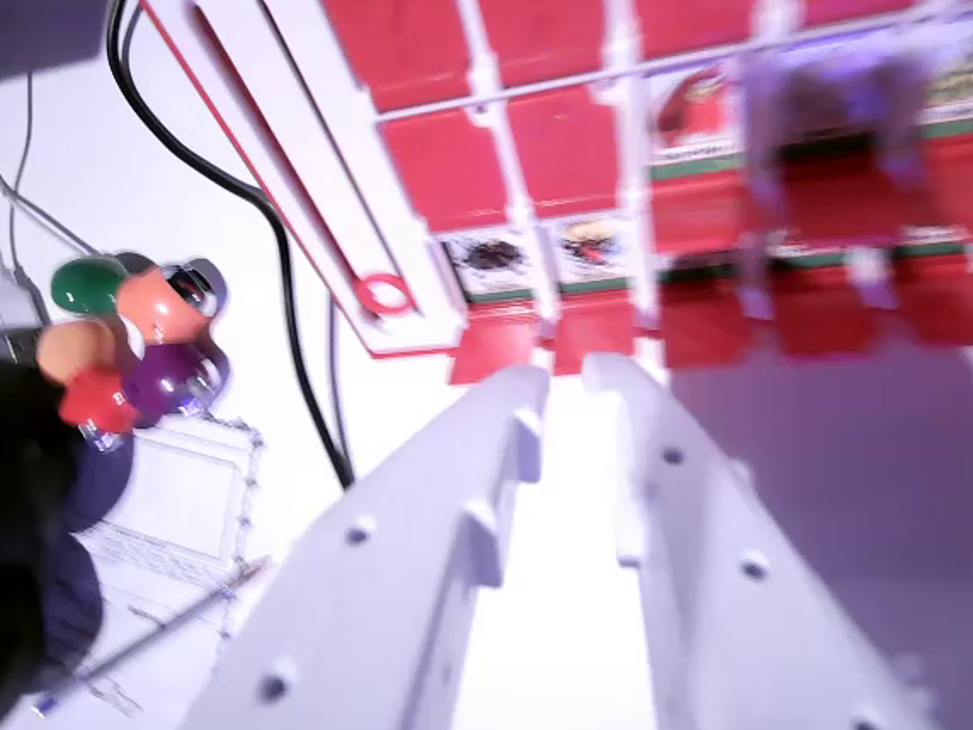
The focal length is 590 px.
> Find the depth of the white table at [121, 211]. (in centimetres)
25 centimetres
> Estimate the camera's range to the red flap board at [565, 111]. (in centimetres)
14 centimetres
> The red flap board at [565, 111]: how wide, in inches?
1 inch
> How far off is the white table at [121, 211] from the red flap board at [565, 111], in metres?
0.21 metres
